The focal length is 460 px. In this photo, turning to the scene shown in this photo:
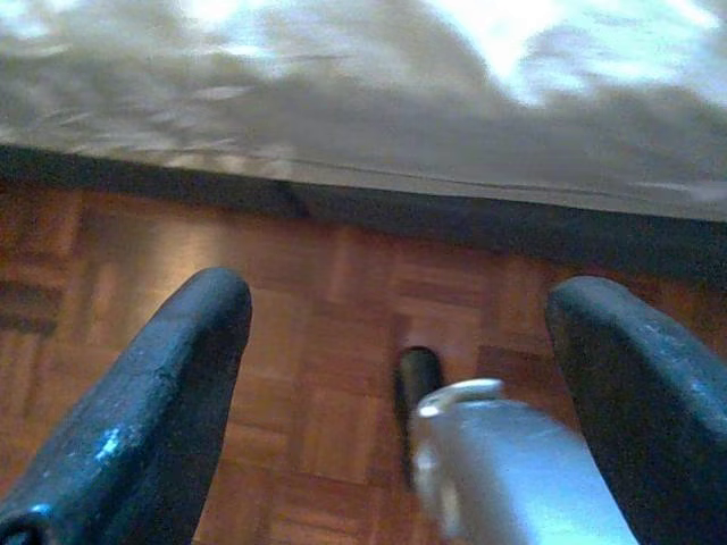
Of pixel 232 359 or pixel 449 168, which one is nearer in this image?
pixel 232 359

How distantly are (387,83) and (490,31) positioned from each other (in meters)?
0.059

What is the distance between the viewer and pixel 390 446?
25.22 inches

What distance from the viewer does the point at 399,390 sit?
2.069 feet

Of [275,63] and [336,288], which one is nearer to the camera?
[275,63]

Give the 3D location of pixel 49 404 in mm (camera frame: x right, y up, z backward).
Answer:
(-464, -192, -665)

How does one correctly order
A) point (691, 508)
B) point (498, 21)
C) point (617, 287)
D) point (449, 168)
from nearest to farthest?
point (691, 508) < point (617, 287) < point (498, 21) < point (449, 168)

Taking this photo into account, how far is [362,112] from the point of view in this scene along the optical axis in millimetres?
279

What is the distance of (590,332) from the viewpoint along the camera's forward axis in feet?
0.280

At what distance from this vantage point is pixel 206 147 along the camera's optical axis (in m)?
0.372

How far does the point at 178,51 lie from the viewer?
26.1 centimetres

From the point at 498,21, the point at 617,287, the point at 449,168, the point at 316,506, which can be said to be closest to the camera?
the point at 617,287

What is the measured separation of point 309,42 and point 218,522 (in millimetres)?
652

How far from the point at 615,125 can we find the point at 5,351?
826 mm

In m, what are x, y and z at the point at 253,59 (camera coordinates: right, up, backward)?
(-0.063, 0.121, -0.256)

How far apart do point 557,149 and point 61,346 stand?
2.343ft

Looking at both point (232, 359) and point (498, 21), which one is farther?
point (498, 21)

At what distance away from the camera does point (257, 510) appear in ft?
2.124

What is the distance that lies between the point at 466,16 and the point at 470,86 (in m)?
0.034

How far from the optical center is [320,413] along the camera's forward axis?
0.651 meters

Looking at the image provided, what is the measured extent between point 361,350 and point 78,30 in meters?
0.491

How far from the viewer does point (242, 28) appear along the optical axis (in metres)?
0.248

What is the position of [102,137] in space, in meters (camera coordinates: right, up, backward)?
(-0.222, 0.115, -0.382)
